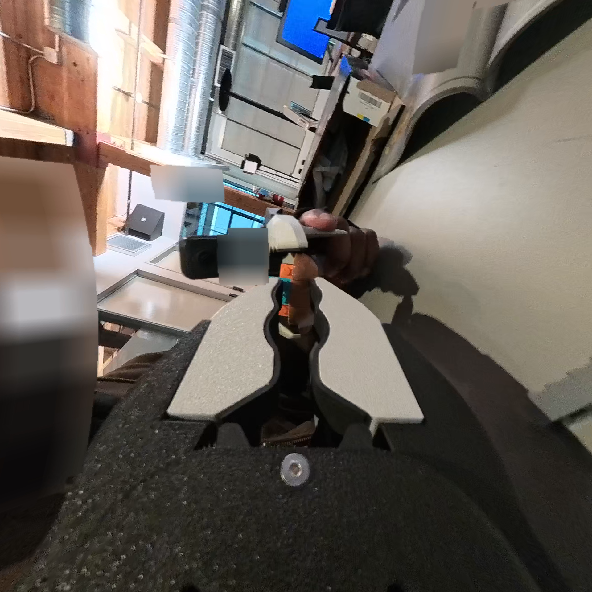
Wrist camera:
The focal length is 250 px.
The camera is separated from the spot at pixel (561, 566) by 0.077m.
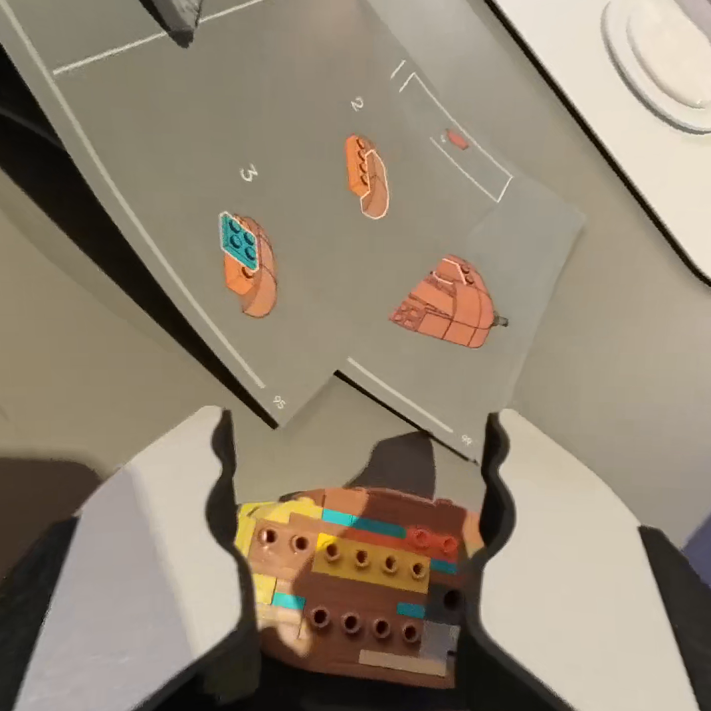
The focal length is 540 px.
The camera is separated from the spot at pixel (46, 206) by 0.161m.
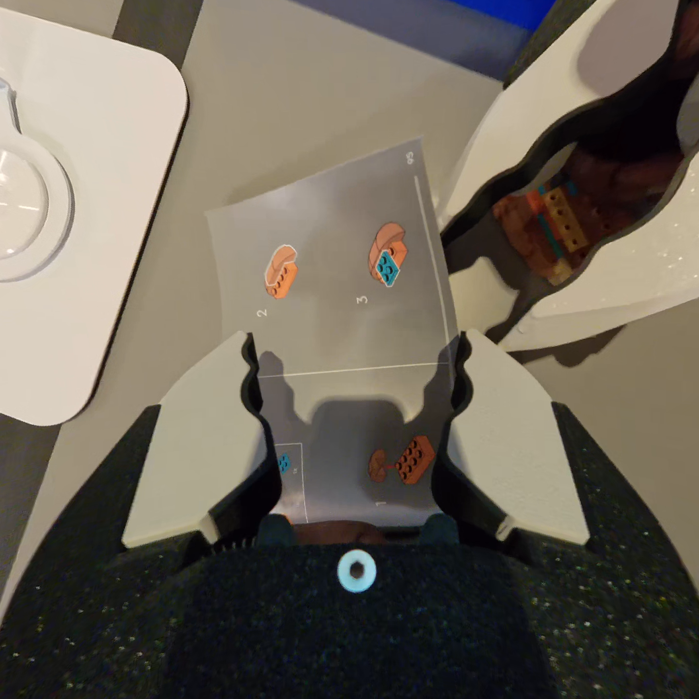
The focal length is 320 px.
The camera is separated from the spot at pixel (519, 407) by 0.084m.
